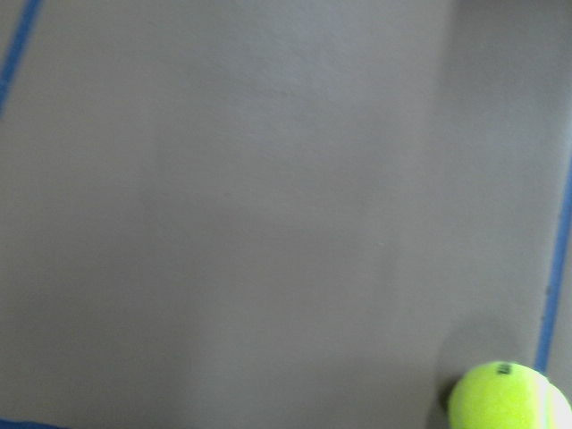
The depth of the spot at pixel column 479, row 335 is twenty-nine centimetres.
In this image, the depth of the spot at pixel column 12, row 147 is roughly twenty-six centimetres.
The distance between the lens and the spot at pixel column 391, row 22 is thirty centimetres.
